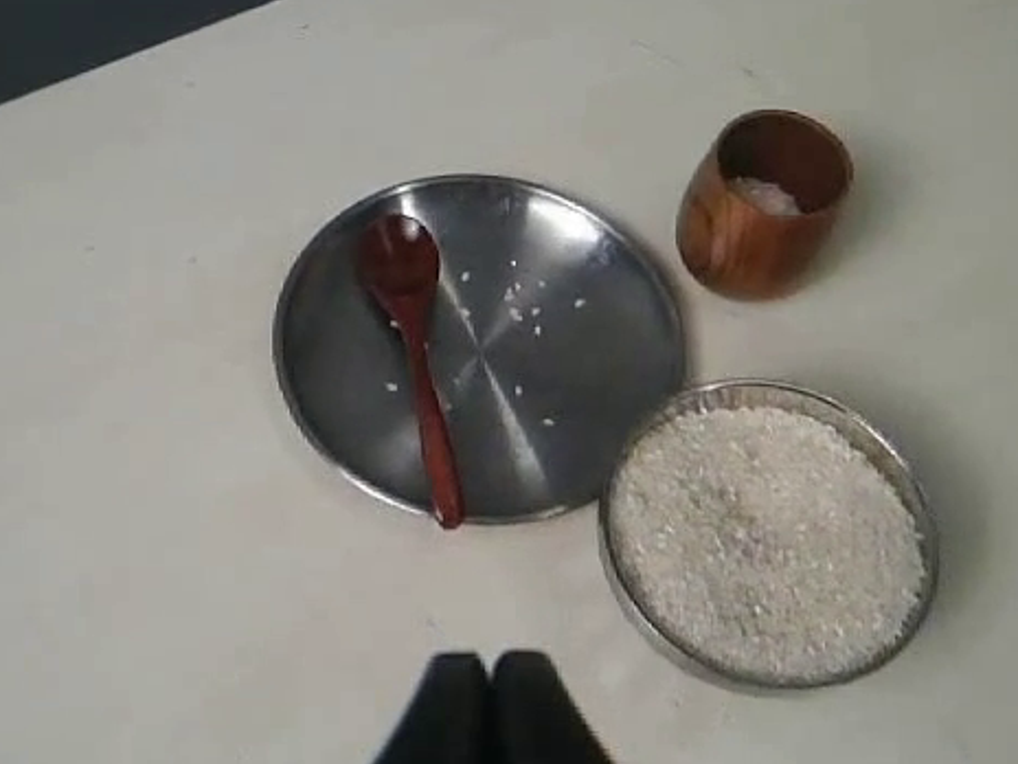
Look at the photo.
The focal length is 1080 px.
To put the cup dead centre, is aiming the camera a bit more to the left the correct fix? no
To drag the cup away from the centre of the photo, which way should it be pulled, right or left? right
